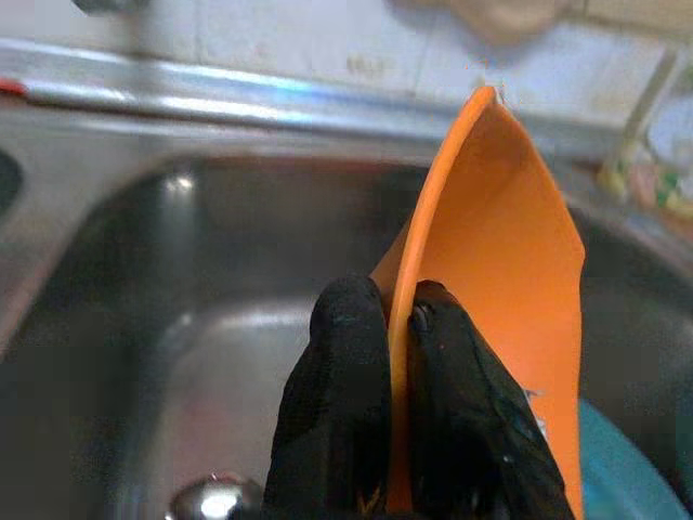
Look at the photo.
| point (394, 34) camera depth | 363 millimeters |
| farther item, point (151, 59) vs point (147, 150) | point (151, 59) |
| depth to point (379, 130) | 361 millimeters |
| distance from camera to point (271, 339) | 339 millimeters |
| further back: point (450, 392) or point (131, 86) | point (131, 86) |
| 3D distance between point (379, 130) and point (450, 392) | 324 millimeters |
